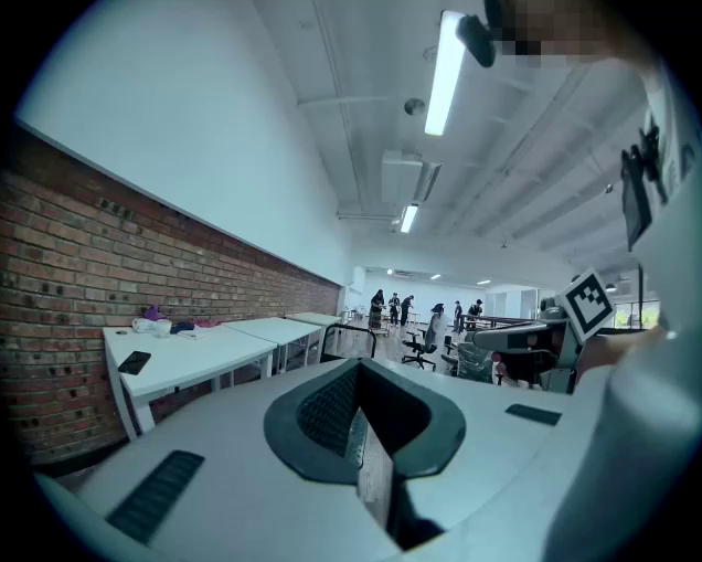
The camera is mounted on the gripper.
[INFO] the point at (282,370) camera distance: 1.89 m
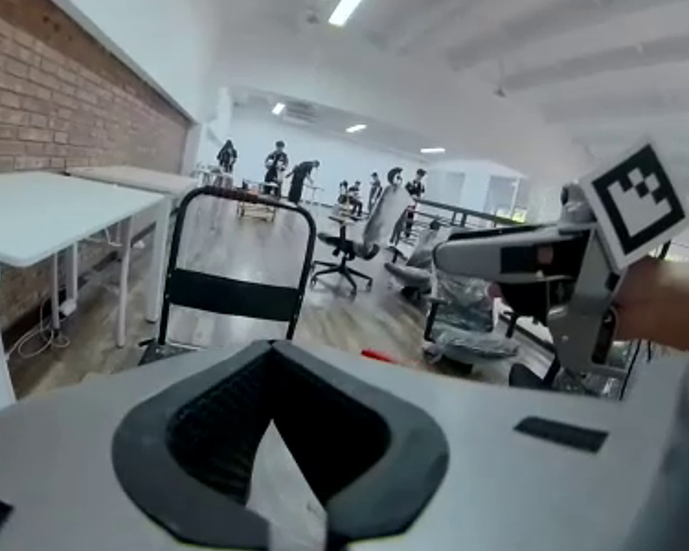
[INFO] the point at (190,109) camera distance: 2.35 m
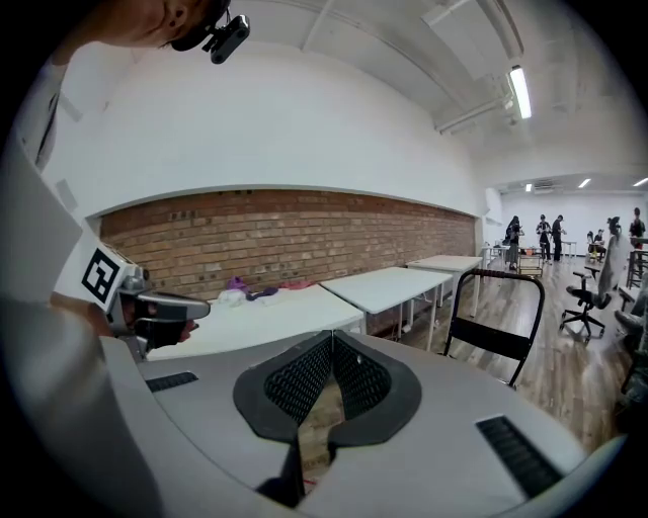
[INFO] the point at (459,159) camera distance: 1.99 m
